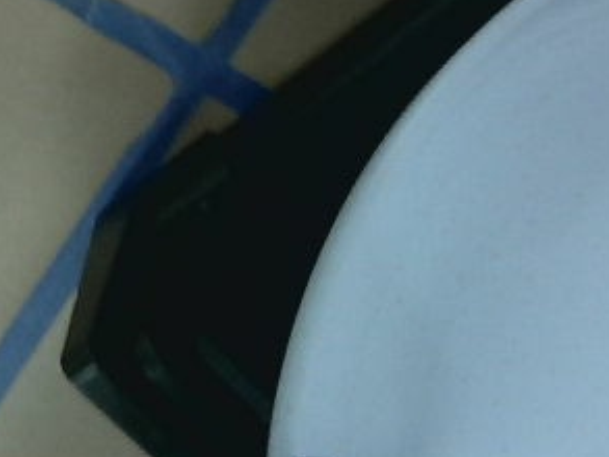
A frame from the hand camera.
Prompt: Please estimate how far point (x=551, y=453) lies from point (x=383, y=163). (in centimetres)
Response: About 7.5 cm.

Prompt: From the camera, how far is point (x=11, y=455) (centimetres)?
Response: About 28.1 cm.

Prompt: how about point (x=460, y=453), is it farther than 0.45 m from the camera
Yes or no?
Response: No.

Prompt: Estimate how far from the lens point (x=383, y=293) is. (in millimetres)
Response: About 184 mm.

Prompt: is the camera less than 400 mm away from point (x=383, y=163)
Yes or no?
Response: Yes.

